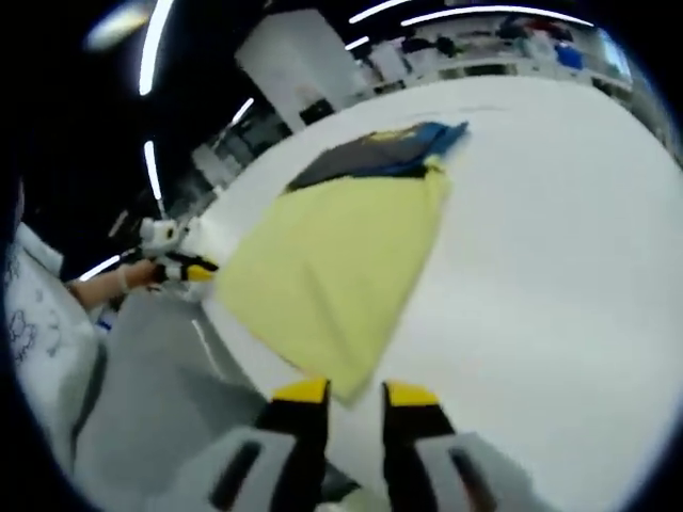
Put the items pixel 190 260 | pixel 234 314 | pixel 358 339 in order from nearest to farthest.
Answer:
pixel 358 339, pixel 234 314, pixel 190 260

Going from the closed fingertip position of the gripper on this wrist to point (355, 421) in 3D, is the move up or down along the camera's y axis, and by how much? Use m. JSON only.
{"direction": "down", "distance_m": 0.035}

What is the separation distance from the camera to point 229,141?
4.284 metres

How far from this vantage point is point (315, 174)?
0.409 metres

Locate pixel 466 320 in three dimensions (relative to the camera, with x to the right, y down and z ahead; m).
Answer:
(0.071, 0.028, 0.123)

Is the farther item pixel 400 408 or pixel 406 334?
pixel 406 334

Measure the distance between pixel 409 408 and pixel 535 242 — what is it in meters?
0.144

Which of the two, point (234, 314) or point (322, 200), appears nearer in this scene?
point (234, 314)

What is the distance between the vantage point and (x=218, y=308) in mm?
296

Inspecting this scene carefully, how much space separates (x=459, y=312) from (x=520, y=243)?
7.3 centimetres

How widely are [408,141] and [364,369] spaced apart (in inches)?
13.44

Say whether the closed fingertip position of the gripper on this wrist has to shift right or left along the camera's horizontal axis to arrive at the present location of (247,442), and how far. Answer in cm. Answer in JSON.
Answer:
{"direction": "left", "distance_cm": 4.4}

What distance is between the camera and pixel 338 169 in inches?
14.28

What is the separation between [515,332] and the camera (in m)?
0.102

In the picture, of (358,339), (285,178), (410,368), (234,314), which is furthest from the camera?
(285,178)

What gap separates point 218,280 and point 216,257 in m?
0.126

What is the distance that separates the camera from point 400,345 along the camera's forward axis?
0.136 metres

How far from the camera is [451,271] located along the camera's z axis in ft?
0.490

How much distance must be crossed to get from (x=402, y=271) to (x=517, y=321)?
9.3 centimetres

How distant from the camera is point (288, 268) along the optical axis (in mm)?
255

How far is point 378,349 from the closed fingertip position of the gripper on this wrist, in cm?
1.6

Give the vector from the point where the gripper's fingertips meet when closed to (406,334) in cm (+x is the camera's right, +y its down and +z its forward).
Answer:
(2.4, -1.7, 1.1)

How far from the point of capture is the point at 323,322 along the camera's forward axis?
179 millimetres

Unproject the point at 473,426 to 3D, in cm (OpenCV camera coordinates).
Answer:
(6.3, 7.9, 8.4)

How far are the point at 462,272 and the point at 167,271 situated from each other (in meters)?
0.469

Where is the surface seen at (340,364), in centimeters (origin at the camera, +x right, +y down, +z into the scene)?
(-0.8, 6.2, 14.8)

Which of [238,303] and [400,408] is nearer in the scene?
[400,408]
